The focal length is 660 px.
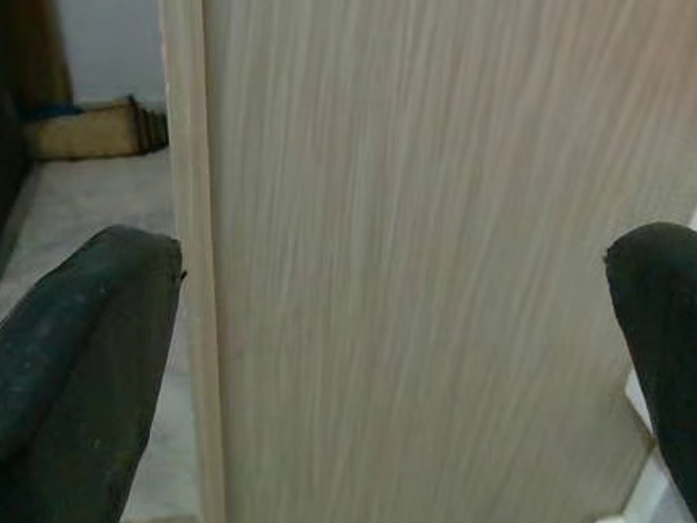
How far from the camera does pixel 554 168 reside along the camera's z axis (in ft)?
0.969

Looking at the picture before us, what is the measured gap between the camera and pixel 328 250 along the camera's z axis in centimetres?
29.9

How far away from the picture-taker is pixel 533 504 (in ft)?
1.482

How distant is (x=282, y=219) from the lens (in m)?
0.284

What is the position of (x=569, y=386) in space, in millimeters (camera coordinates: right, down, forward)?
(125, 70, 386)

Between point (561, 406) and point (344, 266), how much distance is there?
0.570 feet

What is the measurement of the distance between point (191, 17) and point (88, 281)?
17.4 centimetres

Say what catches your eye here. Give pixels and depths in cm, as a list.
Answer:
- pale wooden panel (477,149): 28.3 cm

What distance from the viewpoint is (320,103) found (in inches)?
10.06

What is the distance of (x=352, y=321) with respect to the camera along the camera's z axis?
32.8 cm

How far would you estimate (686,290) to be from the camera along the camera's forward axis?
0.080 m

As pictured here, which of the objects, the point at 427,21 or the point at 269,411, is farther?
the point at 269,411

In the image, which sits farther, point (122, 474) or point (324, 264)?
point (324, 264)

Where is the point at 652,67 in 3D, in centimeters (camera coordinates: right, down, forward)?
(12.7, -8.1, 27.3)

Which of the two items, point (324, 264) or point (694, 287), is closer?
point (694, 287)

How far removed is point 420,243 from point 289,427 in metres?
0.129

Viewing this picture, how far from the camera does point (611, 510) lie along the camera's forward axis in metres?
0.474

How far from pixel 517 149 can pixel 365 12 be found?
0.303 ft
